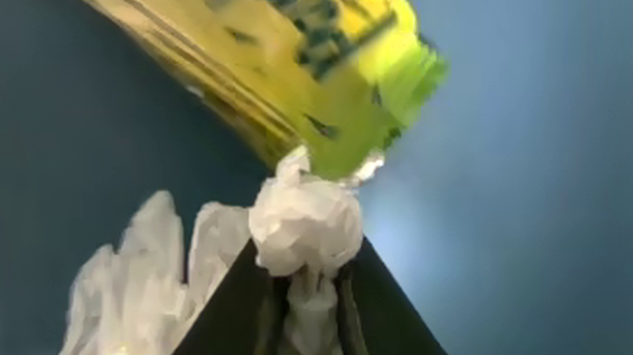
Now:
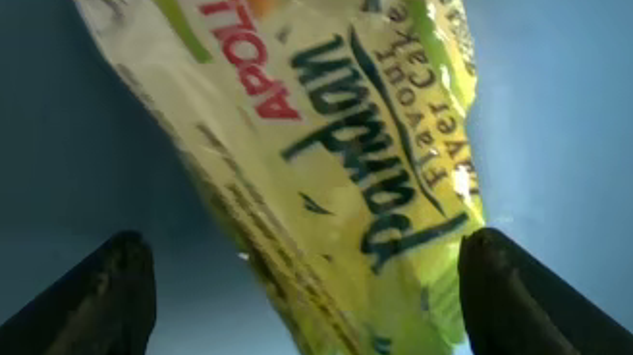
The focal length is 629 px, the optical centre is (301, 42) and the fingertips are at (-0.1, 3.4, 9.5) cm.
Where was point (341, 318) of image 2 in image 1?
[275, 112]
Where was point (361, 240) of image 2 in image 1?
[297, 55]
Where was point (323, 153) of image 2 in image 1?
out of view
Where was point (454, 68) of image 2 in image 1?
out of view
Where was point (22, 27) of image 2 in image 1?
out of view
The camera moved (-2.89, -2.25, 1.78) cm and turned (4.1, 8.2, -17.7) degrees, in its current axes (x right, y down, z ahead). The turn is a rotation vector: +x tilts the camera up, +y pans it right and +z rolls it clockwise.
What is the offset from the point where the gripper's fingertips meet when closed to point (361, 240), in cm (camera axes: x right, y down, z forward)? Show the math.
Same point in image 1: (297, 55)
Lens distortion: small
Without the rotation = (297, 55) rotated by (-4.1, -8.2, 17.7) degrees = (197, 84)
Parallax in x = 197 − 361 = -164 px
Pixels from centre = 197 − 301 = -104 px
Depth = (focal length × move right − pixels from centre × move ahead) / parallax = (629 × (-2.89) − (-104) × 1.78) / (-164) = (-1817.81 − (-185.12)) / (-164) = -1632.69 / (-164) = 10.0 cm
Right of the camera = (x − centre x) × depth / focal length = (361 − 301) × 10.0 / 629 = 1.0 cm
Down from the camera = (y − centre y) × depth / focal length = (240 − 42) × 10.0 / 629 = 3.1 cm
From the fingertips = (right, down, depth) − fingertips = (1.0, 3.1, 10.0) − (-0.1, 3.4, 9.5) = (1.1, -0.3, 0.5) cm
Between the fingers? maybe
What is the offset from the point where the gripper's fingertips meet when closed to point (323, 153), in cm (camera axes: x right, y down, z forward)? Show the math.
Same point in image 1: out of view, so can't triangulate
Depth by eye ≈ 10.5 cm
Right of the camera = (x − centre x) × depth / focal length = (323 − 301) × 10.5 / 629 = 0.4 cm
Down from the camera = (y − centre y) × depth / focal length = (153 − 42) × 10.5 / 629 = 1.9 cm
From the fingertips = (right, down, depth) − fingertips = (0.4, 1.9, 10.5) − (-0.1, 3.4, 9.5) = (0.5, -1.5, 1.0) cm
Between the fingers? no
